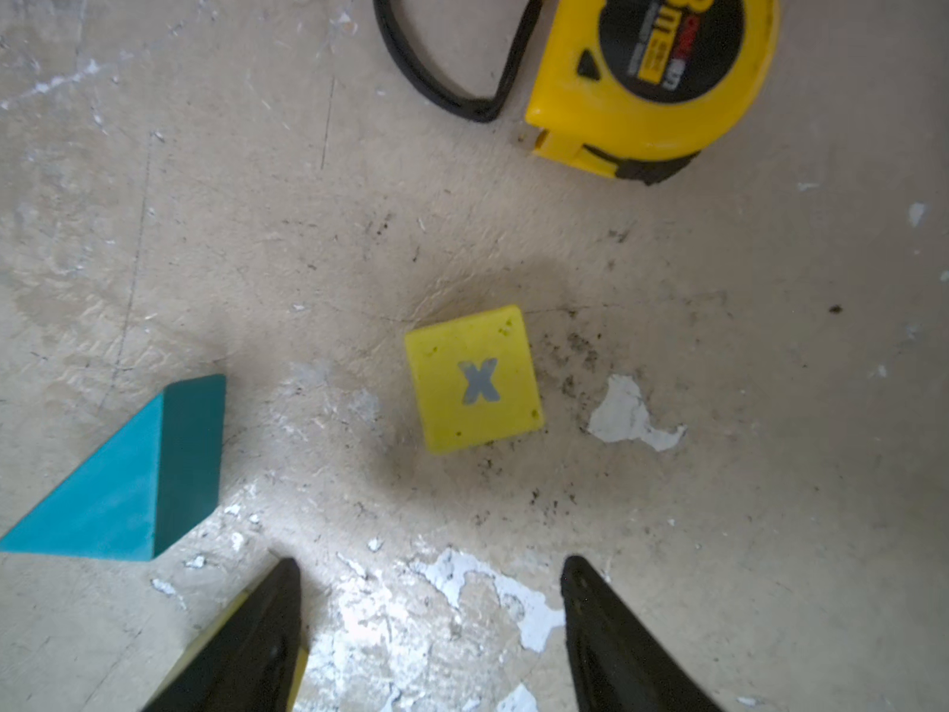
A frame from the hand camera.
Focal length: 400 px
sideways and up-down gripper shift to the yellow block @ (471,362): Right: 1.2 cm and up: 4.2 cm.
